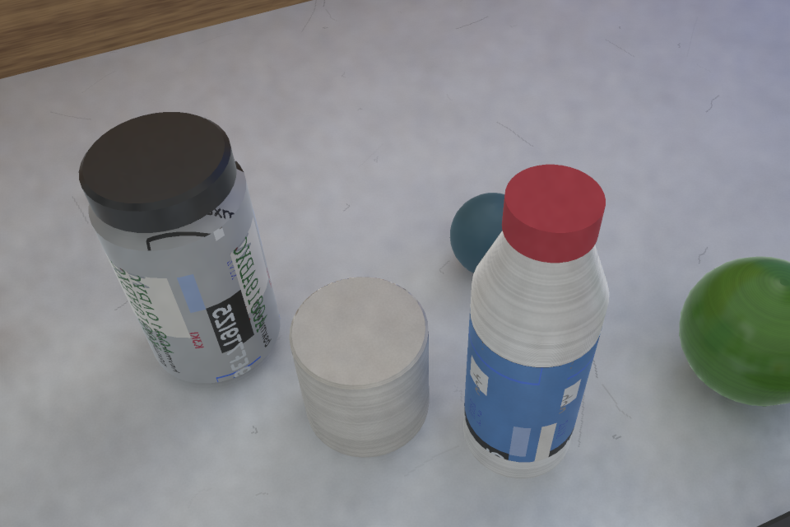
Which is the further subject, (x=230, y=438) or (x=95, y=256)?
(x=95, y=256)

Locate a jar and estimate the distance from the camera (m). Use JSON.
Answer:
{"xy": [183, 243], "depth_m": 0.279}

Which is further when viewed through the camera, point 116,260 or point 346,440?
point 346,440

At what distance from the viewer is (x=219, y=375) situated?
1.122ft

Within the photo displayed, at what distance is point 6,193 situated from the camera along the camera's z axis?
0.447 m

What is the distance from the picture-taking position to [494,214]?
36.0 cm

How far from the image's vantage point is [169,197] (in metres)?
0.268

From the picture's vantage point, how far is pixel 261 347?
0.347m

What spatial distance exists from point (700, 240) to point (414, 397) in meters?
0.194

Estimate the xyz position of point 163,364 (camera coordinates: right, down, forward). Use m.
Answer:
(-0.107, 0.046, 0.346)

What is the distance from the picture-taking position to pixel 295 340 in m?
0.297

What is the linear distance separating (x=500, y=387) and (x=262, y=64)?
343 mm

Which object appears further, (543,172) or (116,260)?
(116,260)

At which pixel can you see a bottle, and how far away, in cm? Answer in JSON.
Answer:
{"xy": [535, 322], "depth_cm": 24.0}

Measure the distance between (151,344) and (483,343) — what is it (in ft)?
0.527

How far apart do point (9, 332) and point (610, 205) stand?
1.064ft

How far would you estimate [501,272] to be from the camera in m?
0.240

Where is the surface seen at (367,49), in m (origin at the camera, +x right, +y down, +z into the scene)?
(-0.020, -0.152, 0.535)

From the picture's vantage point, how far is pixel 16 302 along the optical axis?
390 mm
